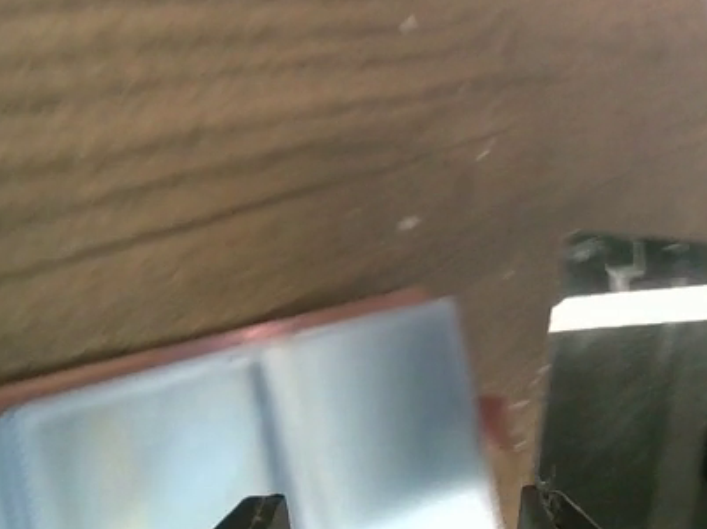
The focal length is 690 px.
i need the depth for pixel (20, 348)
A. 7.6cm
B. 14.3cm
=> B
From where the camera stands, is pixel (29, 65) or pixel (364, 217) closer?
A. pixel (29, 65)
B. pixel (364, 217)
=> A
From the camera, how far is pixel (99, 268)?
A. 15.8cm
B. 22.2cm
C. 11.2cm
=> A
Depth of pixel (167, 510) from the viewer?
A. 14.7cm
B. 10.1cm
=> A
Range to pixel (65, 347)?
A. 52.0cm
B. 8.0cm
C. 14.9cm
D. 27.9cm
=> C
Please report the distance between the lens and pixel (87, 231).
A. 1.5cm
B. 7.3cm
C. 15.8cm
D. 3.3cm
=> C
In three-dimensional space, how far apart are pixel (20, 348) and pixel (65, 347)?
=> 0.9cm
